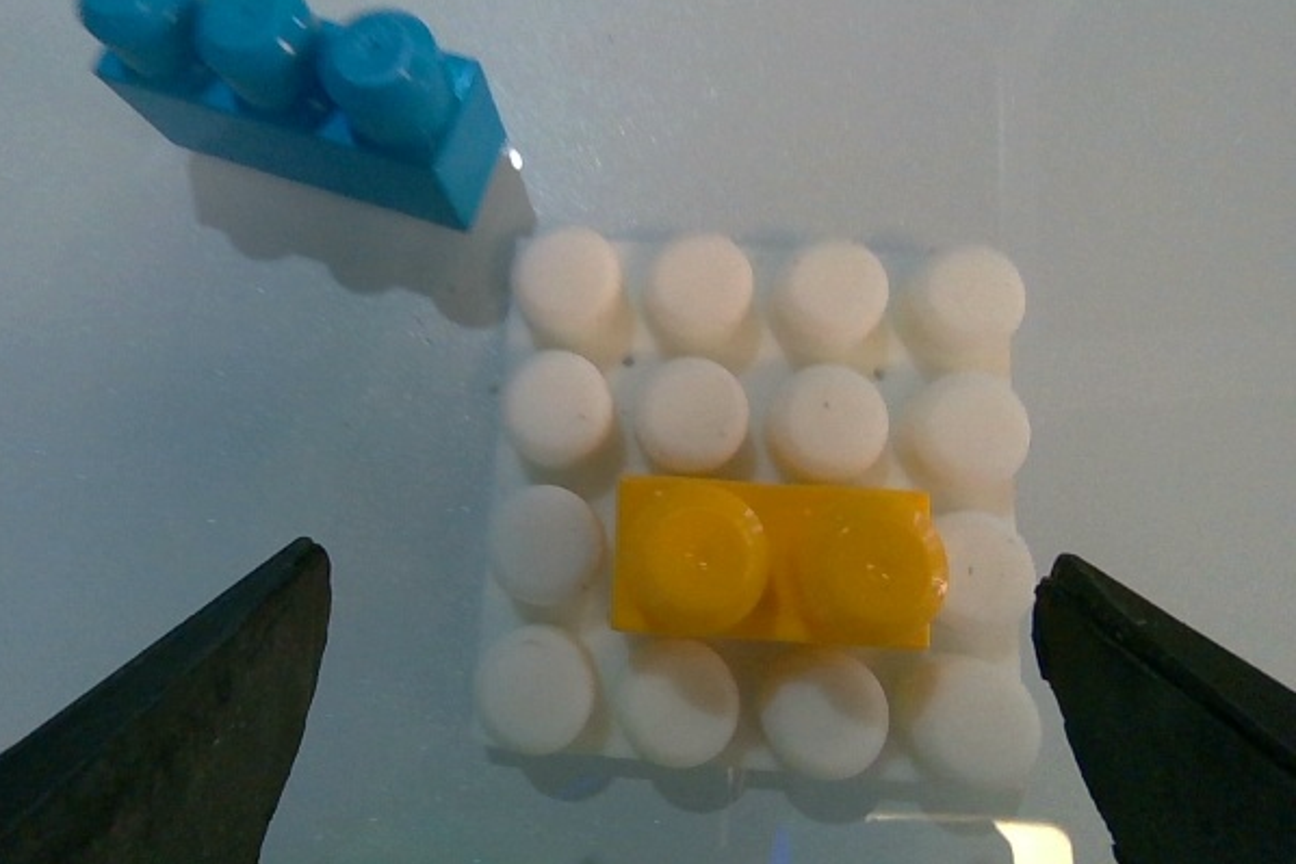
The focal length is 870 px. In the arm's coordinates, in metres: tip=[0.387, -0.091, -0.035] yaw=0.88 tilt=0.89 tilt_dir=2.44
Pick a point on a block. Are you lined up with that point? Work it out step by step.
Block: pixel (776, 559)
Spot straight below the gripper: (632, 633)
Gap right in the image ~ 0.028 m
Gap up in the image ~ 0.014 m
Image right, in the arm's axes = (cos(yaw), sin(yaw)) = (cos(0.88), sin(0.88)) = (0.637, 0.771)
Image up, in the arm's axes = (-sin(yaw), cos(yaw)) = (-0.771, 0.637)
Move = gap right * image right + gap up * image up = 0.028 * (0.637, 0.771) + 0.014 * (-0.771, 0.637) = (0.007, 0.031) m
New position = tip + move = (0.387, -0.091) + (0.007, 0.031) = (0.394, -0.060) m
Distance to move = sqrt(0.007**2 + 0.031**2) = 0.032 m
Lined up (within 0.02 m)? 0.032 >= 0.02, so no
